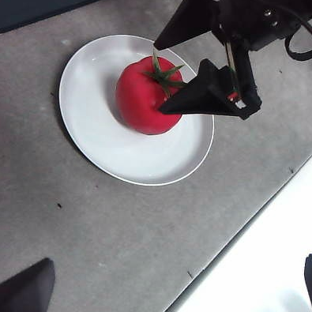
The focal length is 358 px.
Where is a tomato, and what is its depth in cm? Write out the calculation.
Location: (141, 100)
Edge pixels: (146, 134), (152, 56)
Apparent span = sqrt((152 - 146)^2 + (134 - 56)^2) = 78 px
Actual span ≈ 8.3 cm
Depth = focal length * actual span / apparent span = 358 * 8.3 / 78 = 38.1 cm
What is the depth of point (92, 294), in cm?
35.1
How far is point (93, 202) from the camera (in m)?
0.38
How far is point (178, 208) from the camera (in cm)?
41.8
